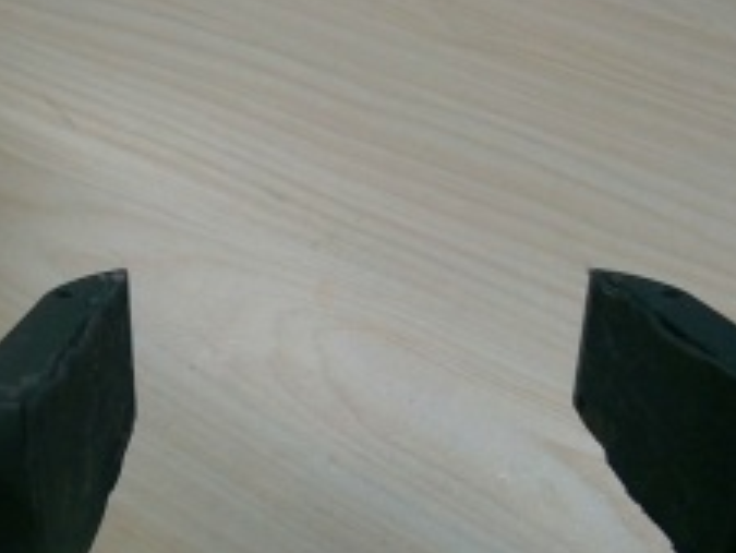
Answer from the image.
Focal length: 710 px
depth order the surface at column 188, row 541 vs the surface at column 279, row 247 - farther - the surface at column 279, row 247
camera distance difference the surface at column 135, row 112 vs the surface at column 443, row 384 - 4.9 centimetres
greater camera distance (the surface at column 462, row 237, the surface at column 577, row 528) - the surface at column 462, row 237
depth at the surface at column 269, row 305 - 21.3 centimetres
